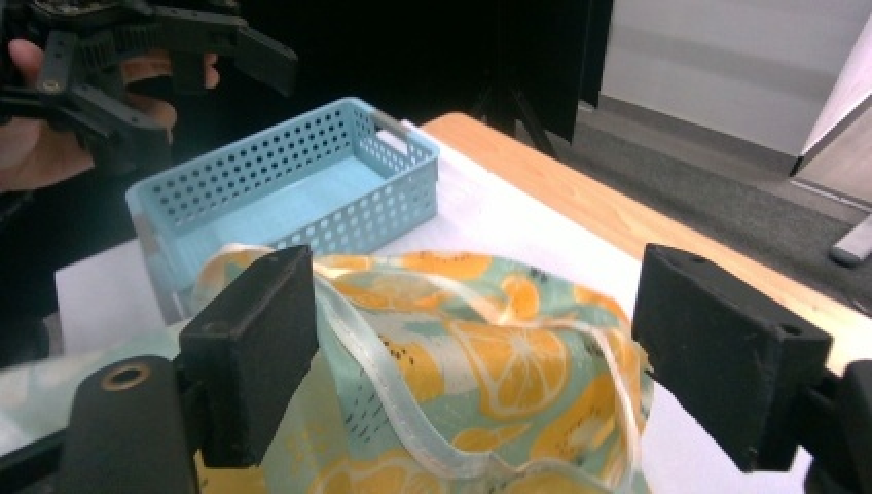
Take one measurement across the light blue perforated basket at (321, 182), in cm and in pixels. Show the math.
Real size ~ 29.8 cm
Edge pixels: (145, 251), (435, 146)
Size in the image = sqrt((435 - 145)**2 + (251 - 146)**2) = 308 px
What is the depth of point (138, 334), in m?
0.45
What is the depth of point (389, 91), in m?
1.33
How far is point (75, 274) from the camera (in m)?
0.52
